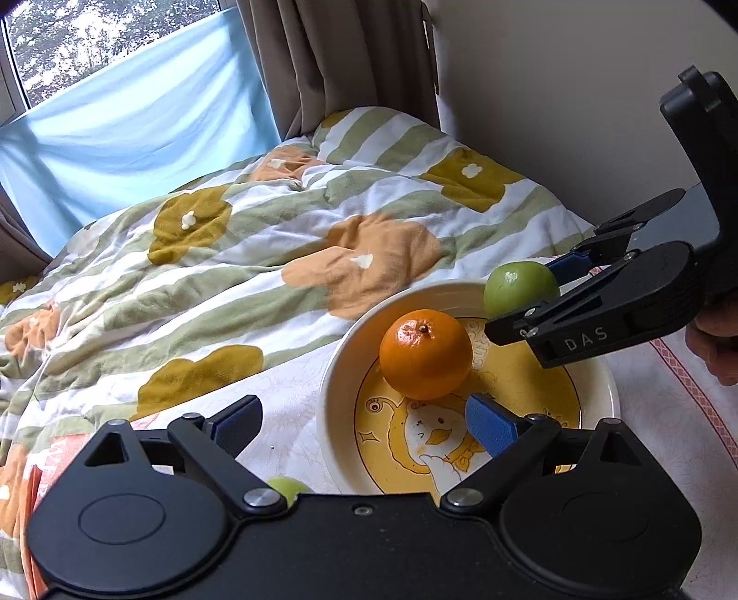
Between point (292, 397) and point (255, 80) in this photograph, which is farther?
point (255, 80)

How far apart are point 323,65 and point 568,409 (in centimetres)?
107.6

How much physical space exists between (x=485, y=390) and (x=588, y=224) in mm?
540

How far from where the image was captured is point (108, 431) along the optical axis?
78 mm

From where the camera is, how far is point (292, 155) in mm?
964

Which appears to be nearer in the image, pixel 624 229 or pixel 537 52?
pixel 624 229

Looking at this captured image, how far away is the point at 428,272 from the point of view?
59.6 cm

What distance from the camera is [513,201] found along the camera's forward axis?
0.63 m

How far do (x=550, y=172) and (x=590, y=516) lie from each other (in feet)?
3.40

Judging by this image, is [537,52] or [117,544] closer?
[117,544]

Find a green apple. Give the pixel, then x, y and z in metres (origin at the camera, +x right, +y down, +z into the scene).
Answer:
(520, 288), at (0.099, -0.020, 0.201)

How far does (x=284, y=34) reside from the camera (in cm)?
75.8

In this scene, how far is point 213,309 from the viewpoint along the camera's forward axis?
0.58m

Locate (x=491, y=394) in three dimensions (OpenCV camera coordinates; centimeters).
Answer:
(9.1, 5.3, 23.1)

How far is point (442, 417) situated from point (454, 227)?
1.623ft

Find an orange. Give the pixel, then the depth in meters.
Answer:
[425, 354], 0.209 meters

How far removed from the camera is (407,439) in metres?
0.22

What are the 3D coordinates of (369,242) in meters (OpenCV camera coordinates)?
(0.010, -0.148, 0.646)

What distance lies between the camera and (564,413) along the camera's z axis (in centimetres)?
20.8
